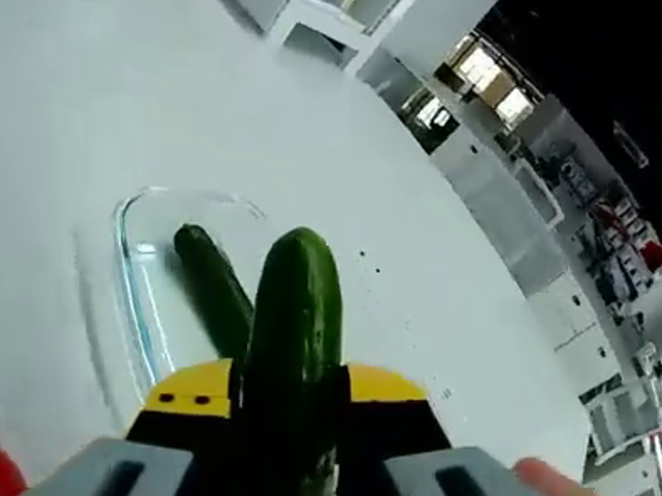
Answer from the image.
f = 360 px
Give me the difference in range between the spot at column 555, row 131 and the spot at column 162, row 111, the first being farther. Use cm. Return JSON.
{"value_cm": 501}
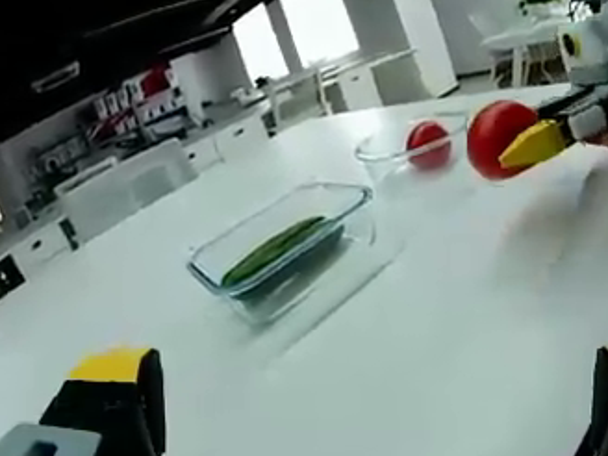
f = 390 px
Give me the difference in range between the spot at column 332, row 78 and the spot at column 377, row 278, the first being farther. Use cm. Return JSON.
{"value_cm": 263}
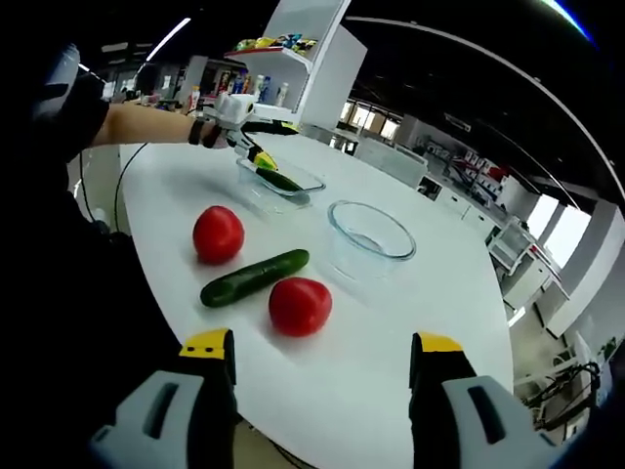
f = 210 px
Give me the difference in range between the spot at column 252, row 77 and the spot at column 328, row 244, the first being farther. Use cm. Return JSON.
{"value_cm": 79}
